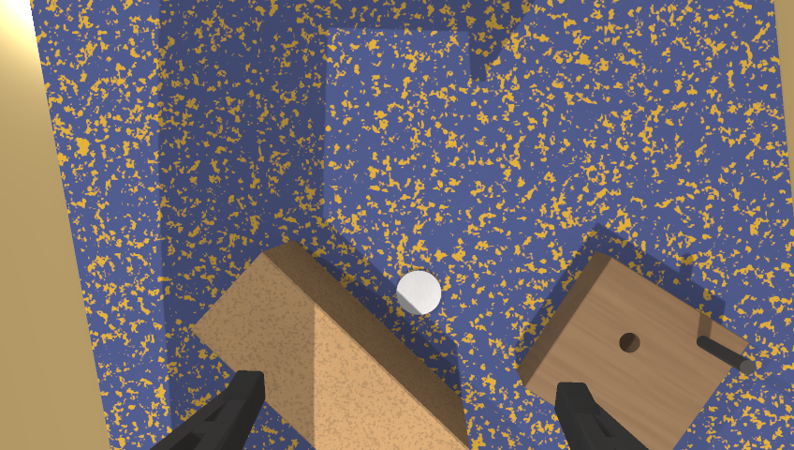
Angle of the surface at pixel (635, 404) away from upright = 90°
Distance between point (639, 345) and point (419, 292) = 0.106 m
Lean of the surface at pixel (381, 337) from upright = 0°
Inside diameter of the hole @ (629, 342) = 0.009 m
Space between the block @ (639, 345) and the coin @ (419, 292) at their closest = 0.052 m
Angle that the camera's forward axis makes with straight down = 6°
